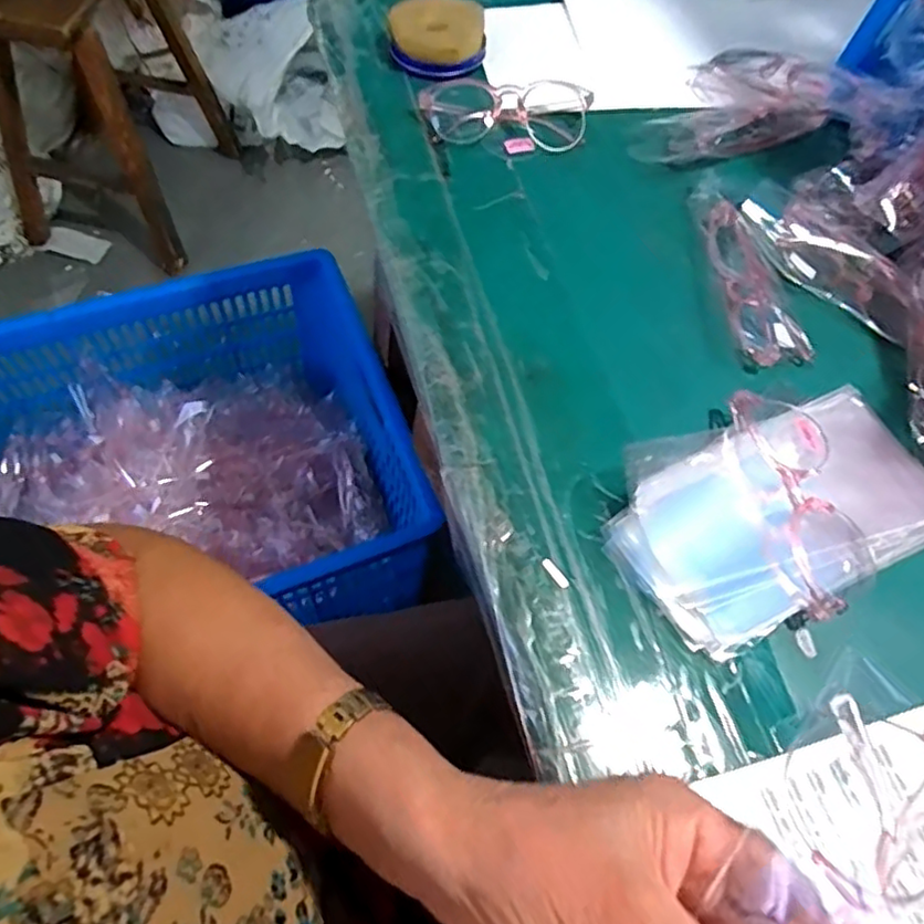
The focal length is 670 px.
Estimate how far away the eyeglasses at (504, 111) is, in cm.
48.3
